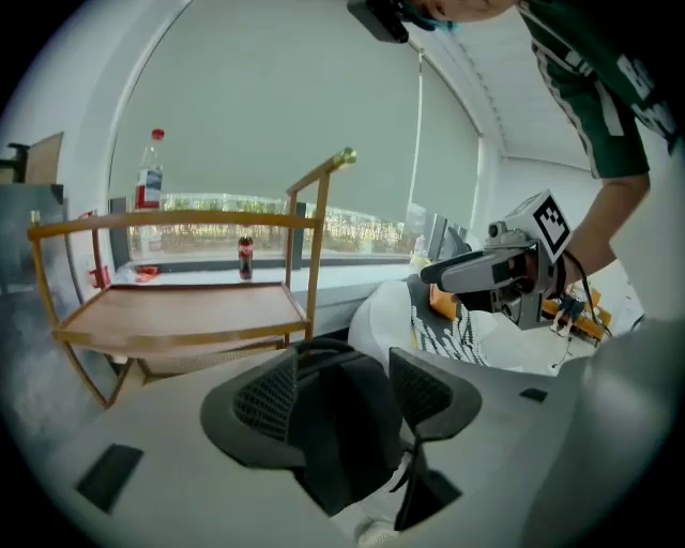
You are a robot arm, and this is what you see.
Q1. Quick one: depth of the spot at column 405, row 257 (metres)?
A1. 1.572 metres

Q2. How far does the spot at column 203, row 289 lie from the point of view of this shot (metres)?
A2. 0.425 metres

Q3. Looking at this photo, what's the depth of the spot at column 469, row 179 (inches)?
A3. 69.9 inches

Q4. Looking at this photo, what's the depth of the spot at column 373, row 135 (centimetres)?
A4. 83.4 centimetres

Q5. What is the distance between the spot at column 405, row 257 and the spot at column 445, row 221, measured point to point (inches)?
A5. 30.8 inches

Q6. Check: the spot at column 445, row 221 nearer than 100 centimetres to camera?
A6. no

